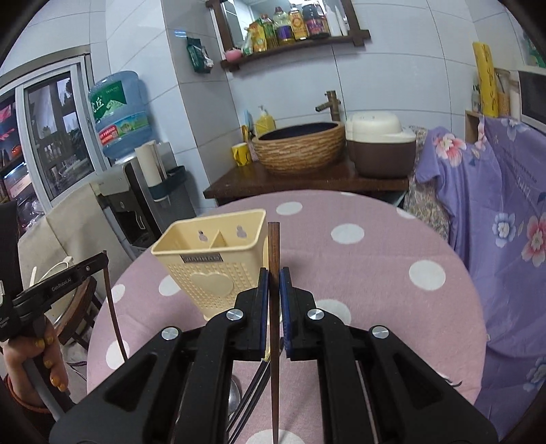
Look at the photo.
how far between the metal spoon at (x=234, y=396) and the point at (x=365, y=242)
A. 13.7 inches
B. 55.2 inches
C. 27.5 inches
A. 13.7 inches
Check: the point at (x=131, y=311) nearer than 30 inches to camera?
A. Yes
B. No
A. Yes
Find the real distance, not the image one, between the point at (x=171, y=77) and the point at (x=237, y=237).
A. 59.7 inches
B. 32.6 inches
B. 32.6 inches
